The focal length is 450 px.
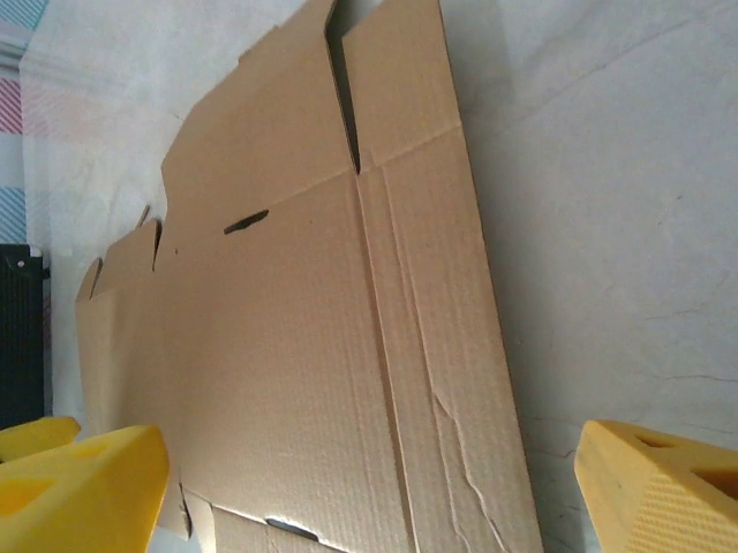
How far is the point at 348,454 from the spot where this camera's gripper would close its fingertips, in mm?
94

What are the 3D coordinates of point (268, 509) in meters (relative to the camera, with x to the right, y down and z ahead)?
(-0.047, 0.115, 0.223)

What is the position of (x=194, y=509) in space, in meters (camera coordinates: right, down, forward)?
(-0.107, 0.147, 0.284)

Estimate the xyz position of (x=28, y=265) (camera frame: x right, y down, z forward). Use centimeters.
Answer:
(-40.9, -1.5, 54.7)

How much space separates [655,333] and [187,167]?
24.6cm

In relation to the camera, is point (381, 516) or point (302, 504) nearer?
point (381, 516)

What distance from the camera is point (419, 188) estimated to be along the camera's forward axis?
15.1cm

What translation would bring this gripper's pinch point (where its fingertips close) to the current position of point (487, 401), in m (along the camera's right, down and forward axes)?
(0.036, 0.002, 0.044)

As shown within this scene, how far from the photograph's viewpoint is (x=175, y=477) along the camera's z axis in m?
0.301

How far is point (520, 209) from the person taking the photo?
0.471 feet

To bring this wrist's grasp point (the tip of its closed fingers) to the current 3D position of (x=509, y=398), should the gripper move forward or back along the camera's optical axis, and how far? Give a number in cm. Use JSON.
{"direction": "forward", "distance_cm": 4.0}

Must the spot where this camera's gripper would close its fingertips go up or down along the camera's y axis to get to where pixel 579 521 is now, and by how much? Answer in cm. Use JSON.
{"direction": "down", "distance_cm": 3.7}

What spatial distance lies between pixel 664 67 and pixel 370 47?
9.5 cm

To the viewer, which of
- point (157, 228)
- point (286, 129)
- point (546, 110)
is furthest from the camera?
point (157, 228)

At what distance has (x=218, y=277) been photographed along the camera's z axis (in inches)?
9.64

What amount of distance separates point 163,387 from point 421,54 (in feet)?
0.876

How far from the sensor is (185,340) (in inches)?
10.97

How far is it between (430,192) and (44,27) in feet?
2.172

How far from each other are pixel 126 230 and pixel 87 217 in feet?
0.368

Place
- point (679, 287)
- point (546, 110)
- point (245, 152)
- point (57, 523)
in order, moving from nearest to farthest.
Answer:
point (57, 523) < point (679, 287) < point (546, 110) < point (245, 152)

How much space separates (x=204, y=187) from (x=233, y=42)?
87 mm

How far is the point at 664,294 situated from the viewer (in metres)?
0.117

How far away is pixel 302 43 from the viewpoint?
0.190 meters

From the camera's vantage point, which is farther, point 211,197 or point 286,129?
point 211,197

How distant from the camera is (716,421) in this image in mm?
110

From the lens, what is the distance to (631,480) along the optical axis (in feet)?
0.247

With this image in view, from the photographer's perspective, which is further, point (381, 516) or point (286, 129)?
point (286, 129)
